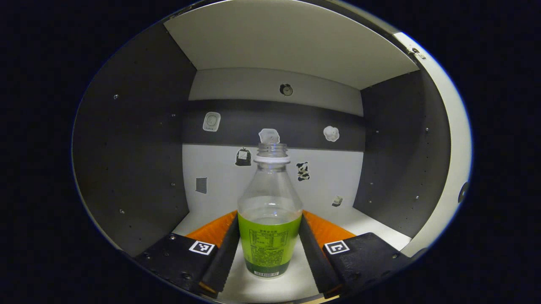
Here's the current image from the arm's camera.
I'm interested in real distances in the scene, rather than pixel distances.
Operator: Report the point-to-point distance between pixel <360, 158> and pixel <347, 134>.
Robot: It's about 3.7 inches.
Operator: How far is pixel <360, 158> from where the picture was taken?
Robot: It's 13.1 inches away.
Operator: Between pixel <347, 134> and pixel <181, 74>, which is at greater depth?
Robot: Pixel <347, 134> is the more distant one.
